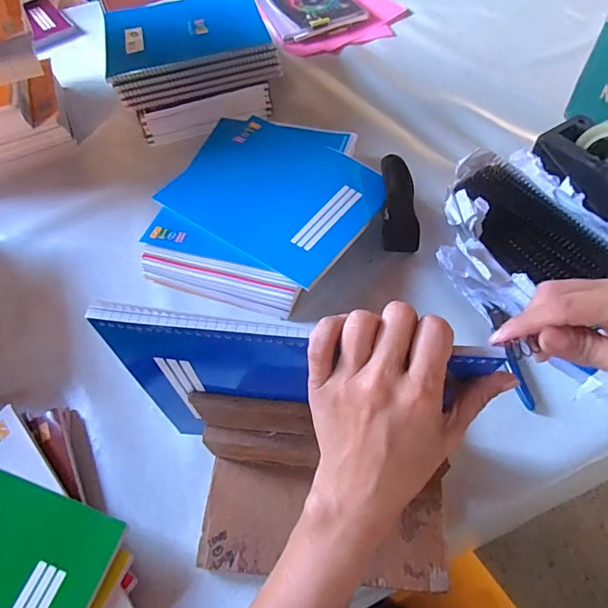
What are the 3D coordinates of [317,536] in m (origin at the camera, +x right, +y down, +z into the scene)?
(0.008, 0.129, 0.247)

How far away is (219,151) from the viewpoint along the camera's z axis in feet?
1.929

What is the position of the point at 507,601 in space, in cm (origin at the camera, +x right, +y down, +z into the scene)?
(22.4, 32.7, 49.2)

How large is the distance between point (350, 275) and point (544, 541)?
0.937 metres

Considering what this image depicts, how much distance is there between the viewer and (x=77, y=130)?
29.00 inches

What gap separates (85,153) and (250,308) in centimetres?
42.8

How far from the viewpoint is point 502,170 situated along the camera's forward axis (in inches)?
21.76

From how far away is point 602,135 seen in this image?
47.5cm

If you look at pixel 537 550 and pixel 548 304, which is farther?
pixel 537 550

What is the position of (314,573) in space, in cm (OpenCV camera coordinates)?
(0.6, 14.7, 24.4)

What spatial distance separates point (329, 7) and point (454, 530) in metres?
0.900

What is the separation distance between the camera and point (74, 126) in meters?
0.739

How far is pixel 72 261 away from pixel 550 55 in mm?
842

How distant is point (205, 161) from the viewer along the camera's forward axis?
1.903 ft

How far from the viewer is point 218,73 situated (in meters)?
0.649

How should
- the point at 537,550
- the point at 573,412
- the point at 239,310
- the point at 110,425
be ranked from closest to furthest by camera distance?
1. the point at 573,412
2. the point at 110,425
3. the point at 239,310
4. the point at 537,550

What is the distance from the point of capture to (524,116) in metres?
0.645

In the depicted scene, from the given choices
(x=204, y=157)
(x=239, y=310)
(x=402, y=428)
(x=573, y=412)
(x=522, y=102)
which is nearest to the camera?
(x=402, y=428)

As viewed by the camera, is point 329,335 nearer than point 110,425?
Yes

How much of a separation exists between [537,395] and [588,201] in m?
0.237

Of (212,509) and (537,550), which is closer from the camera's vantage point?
(212,509)

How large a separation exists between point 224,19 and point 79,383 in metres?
0.570

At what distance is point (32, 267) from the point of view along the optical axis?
1.948 ft
